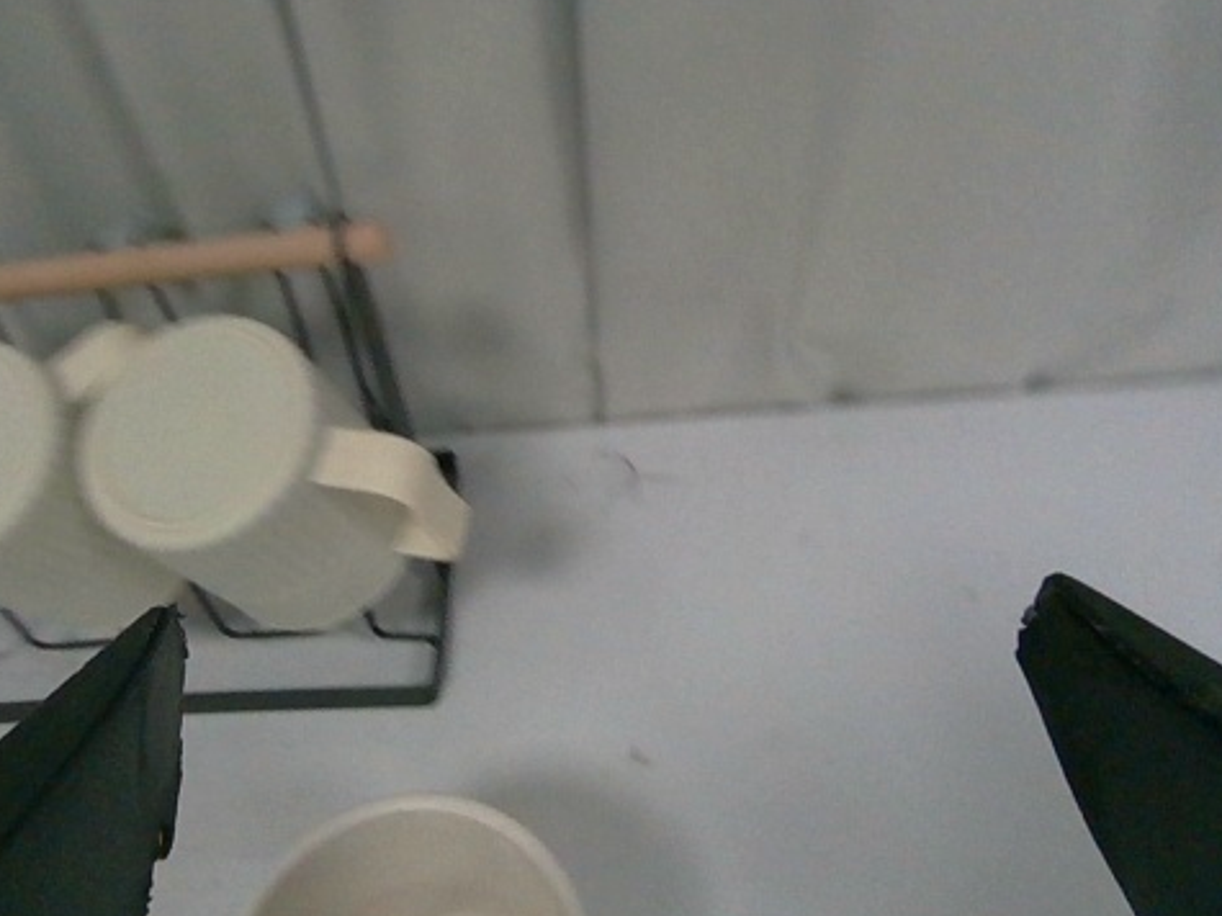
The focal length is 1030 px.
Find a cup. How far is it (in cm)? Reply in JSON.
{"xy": [420, 891], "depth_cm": 31.9}
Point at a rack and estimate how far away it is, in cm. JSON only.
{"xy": [410, 626], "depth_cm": 43.0}
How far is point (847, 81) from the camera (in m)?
0.355
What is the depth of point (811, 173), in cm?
38.5
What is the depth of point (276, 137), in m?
0.377
